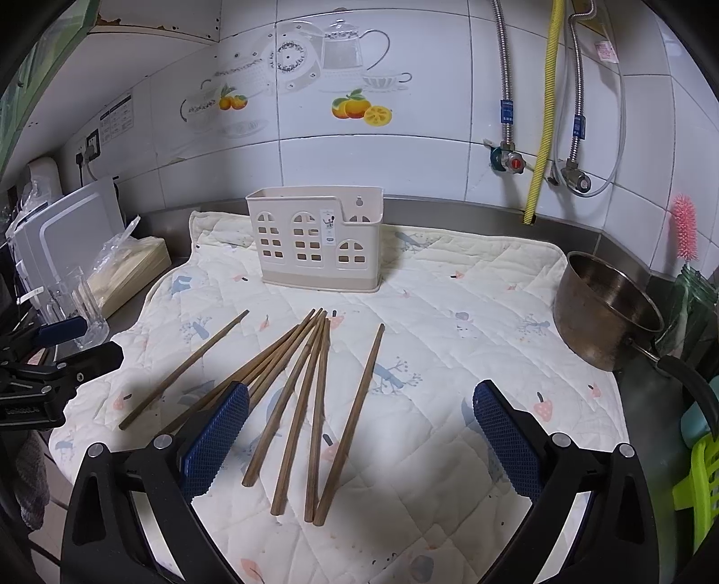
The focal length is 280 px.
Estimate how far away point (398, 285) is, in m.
0.421
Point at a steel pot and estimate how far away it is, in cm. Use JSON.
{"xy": [590, 298], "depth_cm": 24.3}
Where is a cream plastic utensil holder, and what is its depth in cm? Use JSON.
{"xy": [315, 236], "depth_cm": 36.3}
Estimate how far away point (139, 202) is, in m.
0.516
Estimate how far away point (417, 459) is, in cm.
20.0
